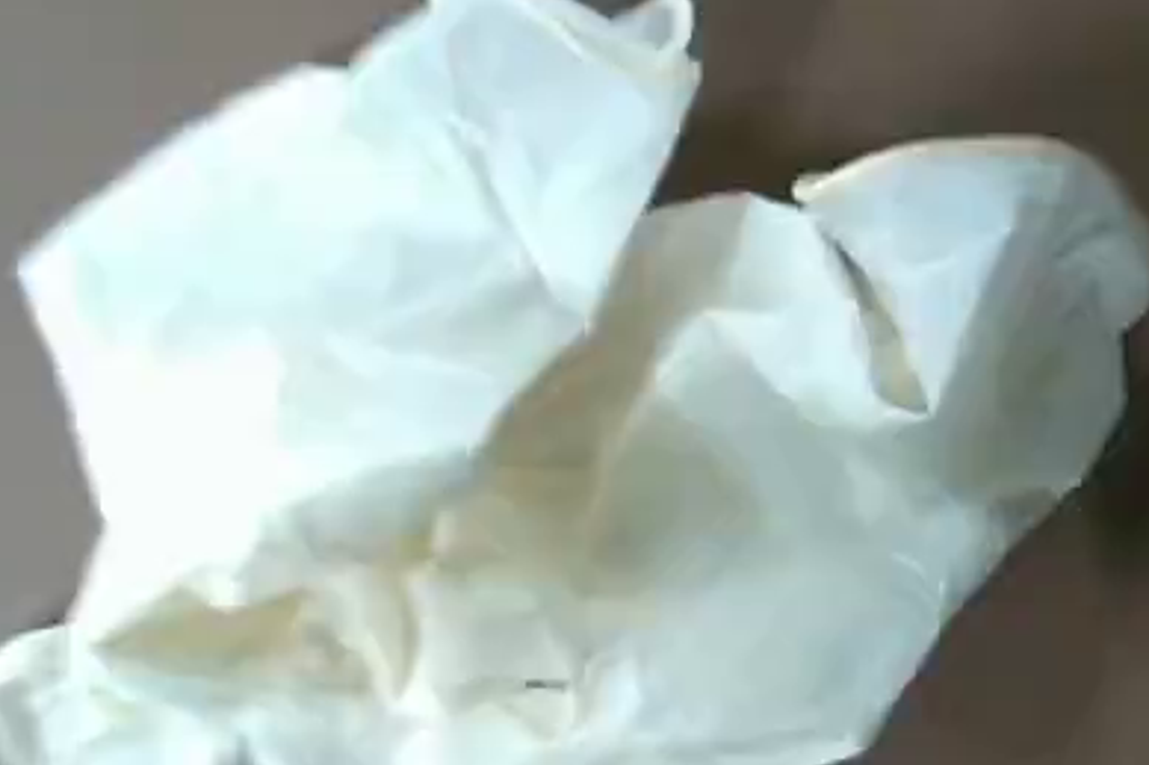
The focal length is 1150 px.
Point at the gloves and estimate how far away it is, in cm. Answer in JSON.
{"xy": [568, 518], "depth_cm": 17.7}
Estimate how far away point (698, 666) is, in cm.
17.3
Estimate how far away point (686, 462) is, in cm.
17.2
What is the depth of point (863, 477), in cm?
16.9
